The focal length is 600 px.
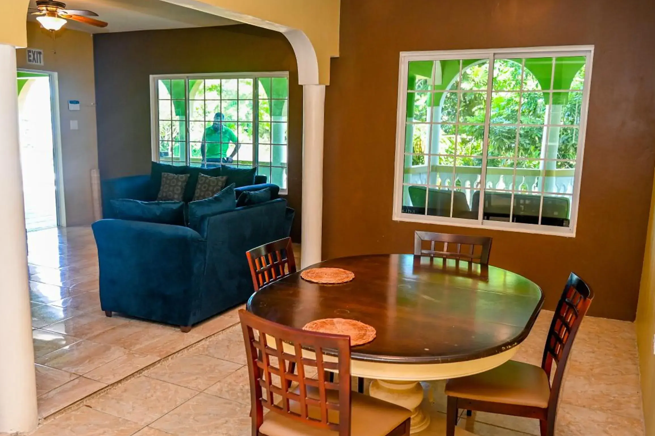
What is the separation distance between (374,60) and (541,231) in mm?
2091

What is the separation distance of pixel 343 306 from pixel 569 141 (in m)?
3.18

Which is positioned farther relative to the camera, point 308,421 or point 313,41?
point 313,41

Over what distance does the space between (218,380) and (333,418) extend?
1549mm

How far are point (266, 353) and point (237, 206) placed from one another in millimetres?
2987

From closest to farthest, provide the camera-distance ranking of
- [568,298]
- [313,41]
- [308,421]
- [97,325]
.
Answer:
1. [308,421]
2. [568,298]
3. [97,325]
4. [313,41]

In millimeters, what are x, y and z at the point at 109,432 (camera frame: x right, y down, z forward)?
(-1080, 1060, 2894)

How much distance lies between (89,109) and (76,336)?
5.09 metres

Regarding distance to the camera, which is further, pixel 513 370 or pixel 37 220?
pixel 37 220

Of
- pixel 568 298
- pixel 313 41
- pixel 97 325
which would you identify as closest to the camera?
pixel 568 298

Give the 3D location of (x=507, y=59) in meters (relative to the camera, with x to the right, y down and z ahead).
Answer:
(1.48, -1.30, 5.07)

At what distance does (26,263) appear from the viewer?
8.80ft

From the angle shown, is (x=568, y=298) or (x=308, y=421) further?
(x=568, y=298)

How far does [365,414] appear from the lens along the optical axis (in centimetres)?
223

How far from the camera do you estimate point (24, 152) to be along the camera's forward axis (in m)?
10.6

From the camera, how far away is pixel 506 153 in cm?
517

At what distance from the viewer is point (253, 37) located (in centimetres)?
739

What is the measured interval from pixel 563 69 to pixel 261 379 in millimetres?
3902

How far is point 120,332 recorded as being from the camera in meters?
4.22

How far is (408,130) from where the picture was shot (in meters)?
5.55

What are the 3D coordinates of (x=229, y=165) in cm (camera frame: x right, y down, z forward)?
(-130, -69, 789)

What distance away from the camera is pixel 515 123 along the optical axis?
5.11 m

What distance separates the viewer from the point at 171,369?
12.0ft
